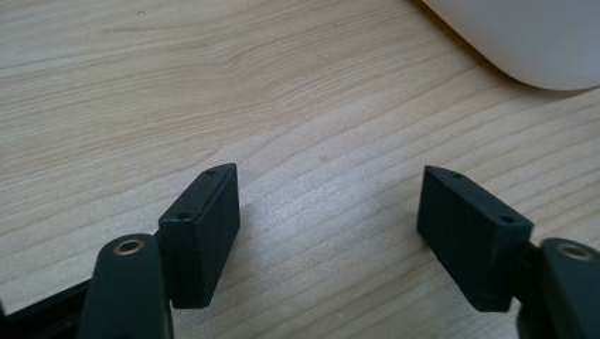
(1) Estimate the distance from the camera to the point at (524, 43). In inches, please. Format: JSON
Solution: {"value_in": 4.8}
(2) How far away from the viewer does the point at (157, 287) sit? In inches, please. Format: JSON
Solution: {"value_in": 2.1}
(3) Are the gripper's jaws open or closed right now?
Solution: Open
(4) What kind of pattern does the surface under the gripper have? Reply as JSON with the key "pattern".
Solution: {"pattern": "wood grain"}
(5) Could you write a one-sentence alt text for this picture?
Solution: Two dark gripper fingers hover over a light wooden surface, with part of a smooth white object in the top right corner.
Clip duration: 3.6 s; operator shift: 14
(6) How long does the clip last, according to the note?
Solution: The clip lasts 3.6 s.
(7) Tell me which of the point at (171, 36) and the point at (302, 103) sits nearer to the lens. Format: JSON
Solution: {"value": "point at (302, 103)"}
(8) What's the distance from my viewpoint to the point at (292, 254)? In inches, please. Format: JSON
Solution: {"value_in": 4.0}
